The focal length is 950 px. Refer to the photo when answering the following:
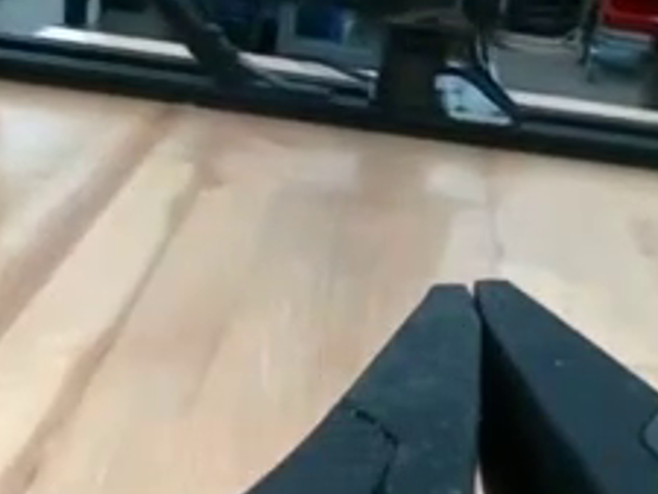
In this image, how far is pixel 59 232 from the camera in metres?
0.524

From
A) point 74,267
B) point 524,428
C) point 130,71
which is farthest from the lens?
point 130,71

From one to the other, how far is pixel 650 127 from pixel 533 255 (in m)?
0.272

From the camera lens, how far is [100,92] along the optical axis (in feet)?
2.441

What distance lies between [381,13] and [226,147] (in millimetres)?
211

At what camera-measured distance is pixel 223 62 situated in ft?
2.406

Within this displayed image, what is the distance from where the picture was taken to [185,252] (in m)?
0.519

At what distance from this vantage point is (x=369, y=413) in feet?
0.241

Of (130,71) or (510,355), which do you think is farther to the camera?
(130,71)

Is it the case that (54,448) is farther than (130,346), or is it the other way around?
(130,346)

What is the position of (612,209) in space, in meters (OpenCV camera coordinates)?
(0.196, -0.027, 0.647)

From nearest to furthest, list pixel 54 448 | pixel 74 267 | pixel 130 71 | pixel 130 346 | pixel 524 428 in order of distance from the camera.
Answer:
pixel 524 428 → pixel 54 448 → pixel 130 346 → pixel 74 267 → pixel 130 71

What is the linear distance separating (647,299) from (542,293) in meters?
0.064

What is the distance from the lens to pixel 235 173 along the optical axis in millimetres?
629

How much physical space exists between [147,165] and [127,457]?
11.48 inches

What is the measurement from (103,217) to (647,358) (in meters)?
0.306

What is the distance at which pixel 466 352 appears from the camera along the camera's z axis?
0.085 meters

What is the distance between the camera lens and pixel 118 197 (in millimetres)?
576

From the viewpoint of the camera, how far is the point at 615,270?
22.12 inches

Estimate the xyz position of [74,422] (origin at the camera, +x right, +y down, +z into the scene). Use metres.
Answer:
(-0.099, 0.067, 0.382)

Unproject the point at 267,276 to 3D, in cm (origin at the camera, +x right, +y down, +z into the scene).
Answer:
(-3.2, 1.4, 51.0)

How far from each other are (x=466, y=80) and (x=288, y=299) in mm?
335
